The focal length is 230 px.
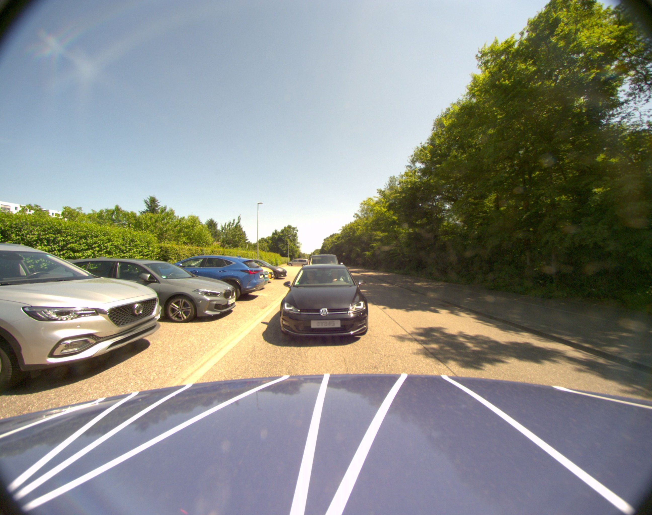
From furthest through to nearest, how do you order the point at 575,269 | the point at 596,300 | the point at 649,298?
the point at 575,269 > the point at 596,300 > the point at 649,298

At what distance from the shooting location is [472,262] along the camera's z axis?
56.1ft

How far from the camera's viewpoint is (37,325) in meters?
2.45

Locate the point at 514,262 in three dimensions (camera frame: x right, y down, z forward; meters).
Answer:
(10.91, 0.16, 13.36)

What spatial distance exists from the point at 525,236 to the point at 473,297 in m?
3.73

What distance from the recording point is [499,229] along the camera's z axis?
40.1 feet

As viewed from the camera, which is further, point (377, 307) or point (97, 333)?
point (377, 307)

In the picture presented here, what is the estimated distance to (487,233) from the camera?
1318 centimetres

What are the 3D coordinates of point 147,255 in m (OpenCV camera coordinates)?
(-8.40, -0.20, 10.69)

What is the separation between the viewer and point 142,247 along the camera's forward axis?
1065 centimetres

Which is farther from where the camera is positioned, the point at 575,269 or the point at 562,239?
the point at 575,269

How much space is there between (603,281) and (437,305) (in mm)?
5495

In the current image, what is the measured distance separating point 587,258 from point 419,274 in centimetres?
1404

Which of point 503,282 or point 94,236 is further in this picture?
point 503,282

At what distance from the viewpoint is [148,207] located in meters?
47.3

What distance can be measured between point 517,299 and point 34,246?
17.3 metres

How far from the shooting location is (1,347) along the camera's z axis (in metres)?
2.31

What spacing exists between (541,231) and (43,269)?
14.2 meters

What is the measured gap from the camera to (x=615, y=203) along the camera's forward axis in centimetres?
608

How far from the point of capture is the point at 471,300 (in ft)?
32.0

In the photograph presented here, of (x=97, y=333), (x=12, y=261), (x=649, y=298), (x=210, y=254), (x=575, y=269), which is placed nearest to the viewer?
(x=97, y=333)

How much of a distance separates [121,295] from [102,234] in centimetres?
738

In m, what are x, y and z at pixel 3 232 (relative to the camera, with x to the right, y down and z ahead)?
(-8.39, -0.71, 5.93)
